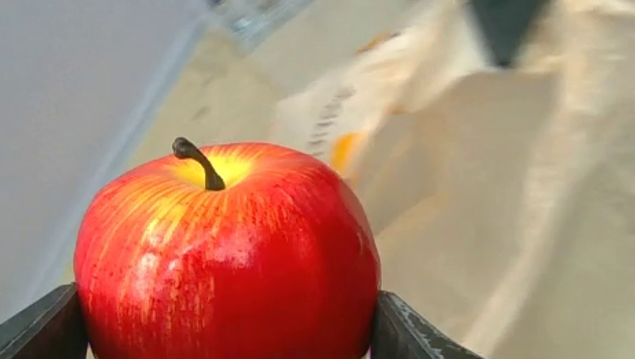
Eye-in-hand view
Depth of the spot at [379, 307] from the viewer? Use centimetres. ~13.5cm
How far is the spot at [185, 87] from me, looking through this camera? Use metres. ~0.831m
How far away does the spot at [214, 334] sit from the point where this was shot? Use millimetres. ~111mm
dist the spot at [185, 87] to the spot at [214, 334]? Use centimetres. ~75.7cm
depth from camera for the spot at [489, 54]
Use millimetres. ~341mm
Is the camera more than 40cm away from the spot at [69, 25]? Yes
